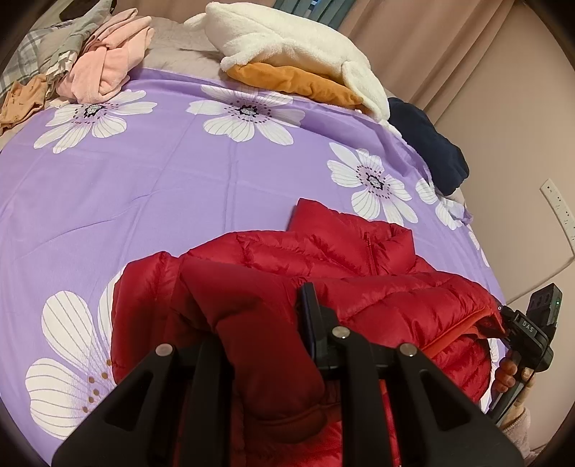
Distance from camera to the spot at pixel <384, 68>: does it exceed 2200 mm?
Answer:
No
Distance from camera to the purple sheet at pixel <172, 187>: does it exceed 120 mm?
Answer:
Yes
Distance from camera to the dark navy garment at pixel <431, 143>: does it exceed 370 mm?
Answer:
Yes
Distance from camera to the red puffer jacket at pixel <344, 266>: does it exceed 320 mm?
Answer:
No
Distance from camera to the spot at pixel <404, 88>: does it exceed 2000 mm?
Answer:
No
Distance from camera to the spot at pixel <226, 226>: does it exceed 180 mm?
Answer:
Yes
